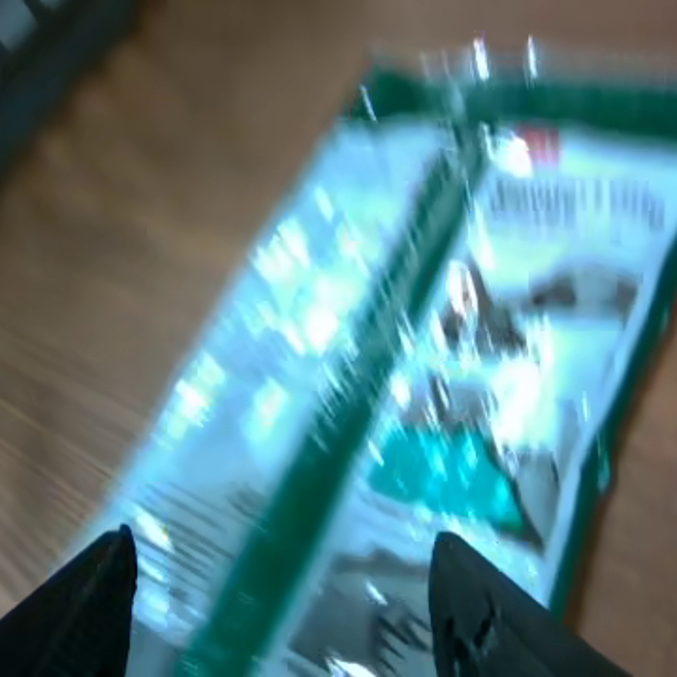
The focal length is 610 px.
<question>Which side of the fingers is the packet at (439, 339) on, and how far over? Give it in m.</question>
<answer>right: 0.047 metres</answer>
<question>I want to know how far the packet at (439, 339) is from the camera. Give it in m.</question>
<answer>~0.185 metres</answer>
